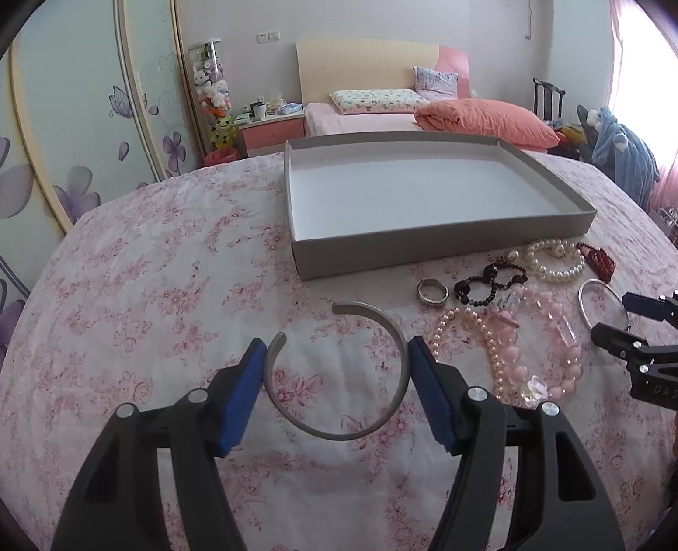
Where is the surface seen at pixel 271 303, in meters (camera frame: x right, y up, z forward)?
(-0.045, -0.018, 0.173)

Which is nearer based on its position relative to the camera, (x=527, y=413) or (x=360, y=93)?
(x=527, y=413)

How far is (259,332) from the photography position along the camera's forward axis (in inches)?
6.21

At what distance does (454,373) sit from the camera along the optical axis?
0.274 ft

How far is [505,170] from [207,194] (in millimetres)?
404

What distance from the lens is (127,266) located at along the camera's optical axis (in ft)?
0.686

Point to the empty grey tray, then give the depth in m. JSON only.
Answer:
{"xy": [427, 254], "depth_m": 0.185}

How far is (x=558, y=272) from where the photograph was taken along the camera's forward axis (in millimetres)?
170

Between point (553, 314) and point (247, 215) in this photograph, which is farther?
point (247, 215)

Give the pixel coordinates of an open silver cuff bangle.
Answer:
(394, 330)

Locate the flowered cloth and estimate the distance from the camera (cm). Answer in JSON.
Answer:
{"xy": [165, 297], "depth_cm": 17.9}

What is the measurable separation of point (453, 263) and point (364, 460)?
149 mm

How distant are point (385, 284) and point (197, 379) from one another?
0.445ft

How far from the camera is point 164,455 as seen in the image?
99mm

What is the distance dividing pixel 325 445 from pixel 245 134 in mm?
1976

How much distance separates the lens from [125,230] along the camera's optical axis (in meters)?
0.257

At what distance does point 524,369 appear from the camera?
0.120 m

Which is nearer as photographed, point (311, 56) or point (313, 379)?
point (313, 379)

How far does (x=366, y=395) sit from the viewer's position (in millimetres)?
129

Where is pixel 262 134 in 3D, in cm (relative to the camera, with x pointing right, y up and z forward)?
(-54.2, 99.4, 165.8)
